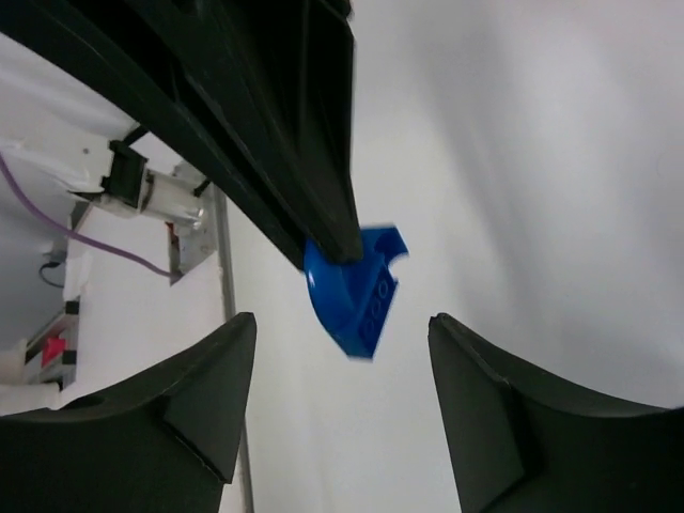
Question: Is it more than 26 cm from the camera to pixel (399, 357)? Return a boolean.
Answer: true

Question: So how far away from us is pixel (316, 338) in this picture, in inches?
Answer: 16.7 in

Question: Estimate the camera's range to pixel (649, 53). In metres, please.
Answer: 0.273 m

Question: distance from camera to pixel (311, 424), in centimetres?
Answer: 40.8 cm

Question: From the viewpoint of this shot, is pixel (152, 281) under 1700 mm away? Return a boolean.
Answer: true

